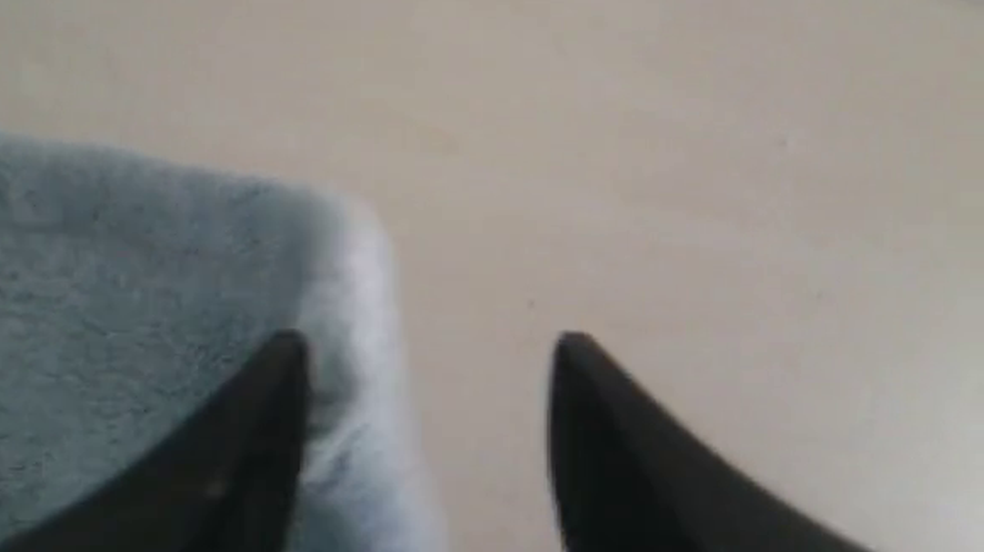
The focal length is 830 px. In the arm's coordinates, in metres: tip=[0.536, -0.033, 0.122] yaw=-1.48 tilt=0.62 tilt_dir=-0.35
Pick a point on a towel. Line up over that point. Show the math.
Towel: pixel (87, 292)
Where the gripper would land: (300, 361)
Gap right in the picture: about -0.056 m
Gap up in the picture: about 0.017 m
Picture right, in the arm's axes = (cos(yaw), sin(yaw)) = (cos(-1.48), sin(-1.48)) = (0.091, -0.996)
Picture up, in the arm's axes = (-sin(yaw), cos(yaw)) = (0.996, 0.091)
Move = gap right * picture right + gap up * picture up = -0.056 * (0.091, -0.996) + 0.017 * (0.996, 0.091) = (0.012, 0.057) m
New position = tip + move = (0.536, -0.033) + (0.012, 0.057) = (0.548, 0.024) m
Length of the move = sqrt(0.012^2 + 0.057^2) = 0.058 m
Lined up before moving (within 0.02 m)? 0.058 >= 0.02, so no
